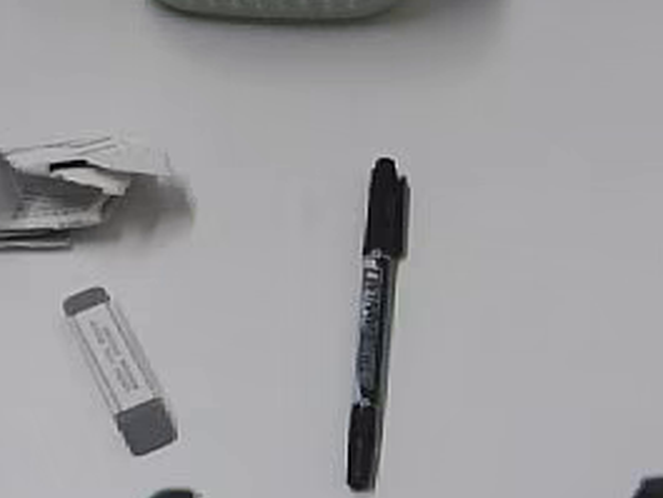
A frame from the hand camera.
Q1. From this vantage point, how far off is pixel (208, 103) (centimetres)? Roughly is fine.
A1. The distance from the camera to pixel (208, 103) is 50 centimetres.

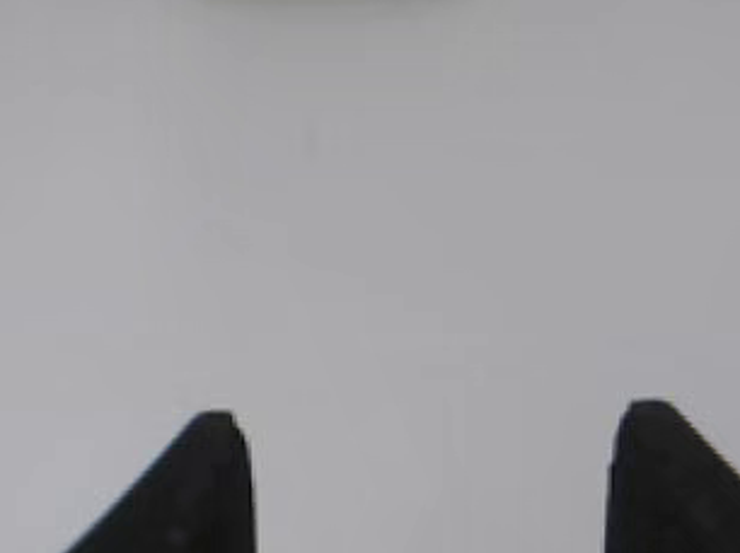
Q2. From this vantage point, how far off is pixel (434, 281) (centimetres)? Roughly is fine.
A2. The distance from the camera to pixel (434, 281) is 40 centimetres.

